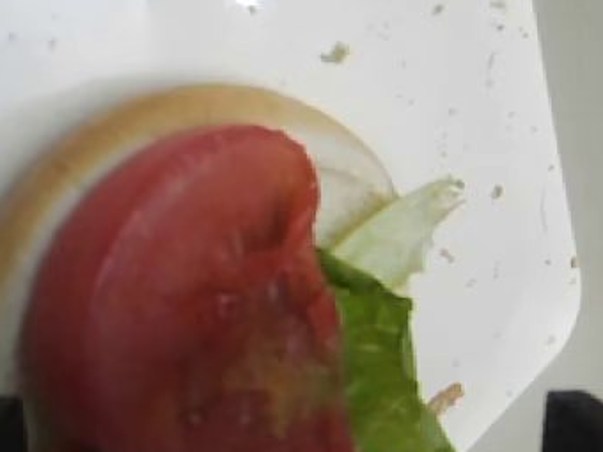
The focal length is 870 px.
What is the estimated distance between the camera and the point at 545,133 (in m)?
0.225

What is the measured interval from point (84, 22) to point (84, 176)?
0.027m

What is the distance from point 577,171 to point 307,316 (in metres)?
0.116

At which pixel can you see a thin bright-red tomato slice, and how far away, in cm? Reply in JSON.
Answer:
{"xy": [194, 376], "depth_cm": 13.3}

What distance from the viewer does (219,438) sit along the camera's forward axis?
13.7 cm

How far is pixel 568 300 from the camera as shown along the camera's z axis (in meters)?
0.252

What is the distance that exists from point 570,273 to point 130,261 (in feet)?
0.529

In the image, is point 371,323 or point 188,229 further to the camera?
point 371,323

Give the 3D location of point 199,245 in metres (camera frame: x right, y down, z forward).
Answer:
(-0.015, 0.003, 0.130)

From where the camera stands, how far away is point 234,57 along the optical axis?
6.22 inches

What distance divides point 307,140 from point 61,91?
4.2 centimetres

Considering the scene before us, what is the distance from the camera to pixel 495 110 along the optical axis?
210 millimetres

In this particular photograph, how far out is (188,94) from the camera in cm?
14.3

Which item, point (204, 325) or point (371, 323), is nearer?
point (204, 325)

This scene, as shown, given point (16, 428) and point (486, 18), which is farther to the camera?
point (486, 18)

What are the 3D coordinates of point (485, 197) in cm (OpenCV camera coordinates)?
(4.5, -0.7, 21.5)

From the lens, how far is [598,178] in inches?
9.03

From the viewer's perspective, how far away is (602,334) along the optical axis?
0.251 metres
